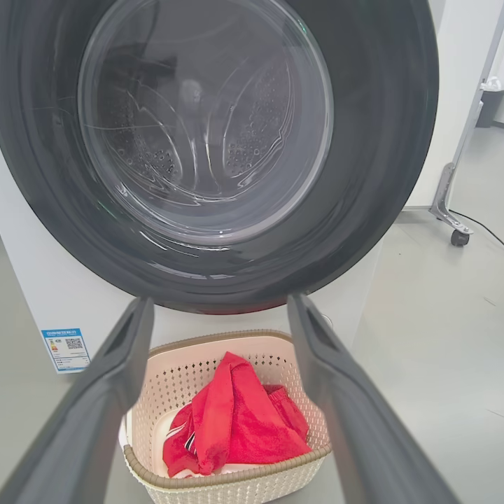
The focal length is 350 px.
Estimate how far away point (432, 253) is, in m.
1.043
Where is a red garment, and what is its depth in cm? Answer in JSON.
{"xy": [241, 425], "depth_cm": 46.0}
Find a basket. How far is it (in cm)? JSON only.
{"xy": [182, 362], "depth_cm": 53.7}
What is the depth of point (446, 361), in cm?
67.7
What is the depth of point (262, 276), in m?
0.452
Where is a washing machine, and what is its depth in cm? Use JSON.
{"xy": [197, 131], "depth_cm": 46.9}
